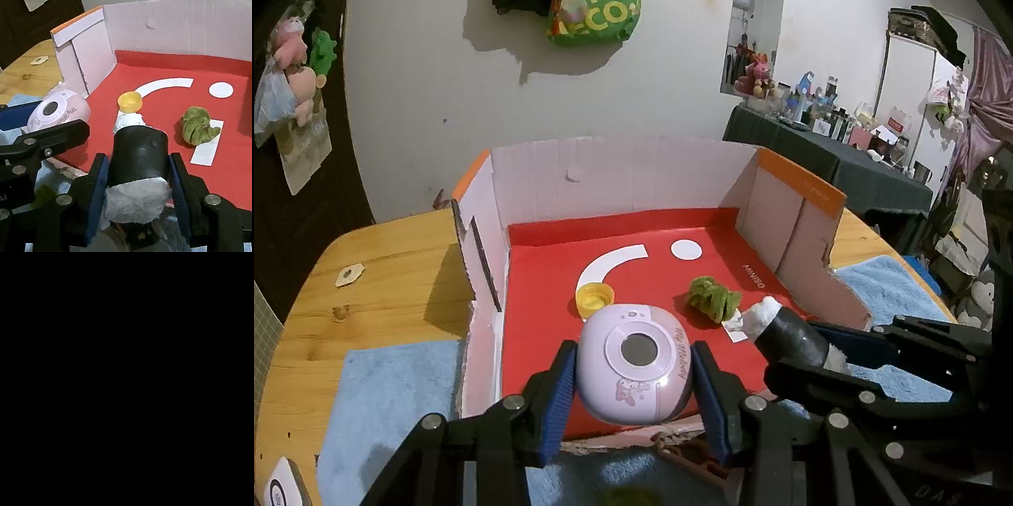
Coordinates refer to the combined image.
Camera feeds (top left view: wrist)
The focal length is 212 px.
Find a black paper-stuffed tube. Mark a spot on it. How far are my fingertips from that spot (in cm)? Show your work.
Where the fingertips would meet: at (138, 163), depth: about 12.9 cm
Black paper-stuffed tube: at (138, 161), depth: about 10.6 cm
Forward = object depth - fingertip depth = 10.6 - 12.9 = -2.3 cm
Right of the fingertips: about 0.0 cm
Down from the fingertips: about -0.8 cm
Total distance = sqrt(forward^2 + right^2 + down^2) = sqrt((-2.3)^2 + 0.0^2 + (-0.8)^2) = 2.4 cm
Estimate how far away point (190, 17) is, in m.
0.260
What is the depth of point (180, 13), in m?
0.263
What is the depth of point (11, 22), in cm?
99.7
